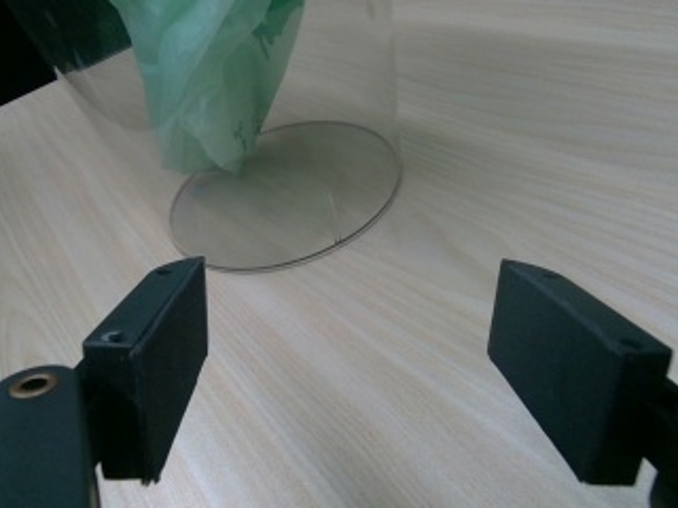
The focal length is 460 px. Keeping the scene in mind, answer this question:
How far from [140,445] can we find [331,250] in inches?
6.44

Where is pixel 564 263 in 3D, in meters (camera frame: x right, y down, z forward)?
(0.091, 0.004, 0.194)

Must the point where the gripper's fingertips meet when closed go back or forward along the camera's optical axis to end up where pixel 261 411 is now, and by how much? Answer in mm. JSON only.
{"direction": "forward", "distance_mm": 57}

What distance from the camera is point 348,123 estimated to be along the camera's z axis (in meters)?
0.188

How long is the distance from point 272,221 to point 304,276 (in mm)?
31

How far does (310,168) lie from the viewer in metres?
0.192

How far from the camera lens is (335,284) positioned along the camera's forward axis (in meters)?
0.209

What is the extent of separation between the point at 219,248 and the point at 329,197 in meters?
0.059

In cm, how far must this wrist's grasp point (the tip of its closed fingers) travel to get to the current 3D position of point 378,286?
9.3

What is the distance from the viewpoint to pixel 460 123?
283 millimetres

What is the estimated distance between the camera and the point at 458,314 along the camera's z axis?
0.610ft

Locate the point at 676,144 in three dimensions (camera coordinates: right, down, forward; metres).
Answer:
(0.163, -0.053, 0.234)

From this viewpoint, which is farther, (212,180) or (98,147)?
(98,147)

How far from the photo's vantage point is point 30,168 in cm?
36.6

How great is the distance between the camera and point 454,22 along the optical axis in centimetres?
39.9

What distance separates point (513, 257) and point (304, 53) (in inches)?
4.69

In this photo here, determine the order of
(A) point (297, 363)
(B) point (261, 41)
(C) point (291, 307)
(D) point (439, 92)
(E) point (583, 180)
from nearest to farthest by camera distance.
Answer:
(B) point (261, 41) → (A) point (297, 363) → (C) point (291, 307) → (E) point (583, 180) → (D) point (439, 92)

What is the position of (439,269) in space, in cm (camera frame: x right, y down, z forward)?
(4.3, 0.7, 20.4)

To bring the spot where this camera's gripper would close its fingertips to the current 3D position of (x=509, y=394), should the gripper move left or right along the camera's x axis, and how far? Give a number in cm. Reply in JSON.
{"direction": "right", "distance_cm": 5.7}

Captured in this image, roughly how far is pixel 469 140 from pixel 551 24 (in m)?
0.163

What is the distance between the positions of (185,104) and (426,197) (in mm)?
129

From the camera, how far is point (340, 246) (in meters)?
0.227

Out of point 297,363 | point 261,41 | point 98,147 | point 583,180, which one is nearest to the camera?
point 261,41

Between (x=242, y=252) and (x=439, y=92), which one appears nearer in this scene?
(x=242, y=252)

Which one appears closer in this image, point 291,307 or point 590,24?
point 291,307

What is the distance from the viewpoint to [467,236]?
0.216m

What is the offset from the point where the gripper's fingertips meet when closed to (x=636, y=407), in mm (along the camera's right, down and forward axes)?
(43, 16, -43)
